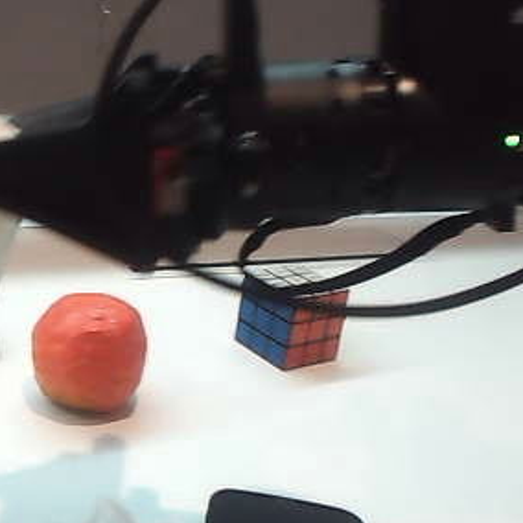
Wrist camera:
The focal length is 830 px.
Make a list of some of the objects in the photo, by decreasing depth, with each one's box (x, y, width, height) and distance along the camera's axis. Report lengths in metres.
rubik's cube: [236, 269, 112, 101]; 0.599 m
red apple: [31, 293, 116, 120]; 0.483 m

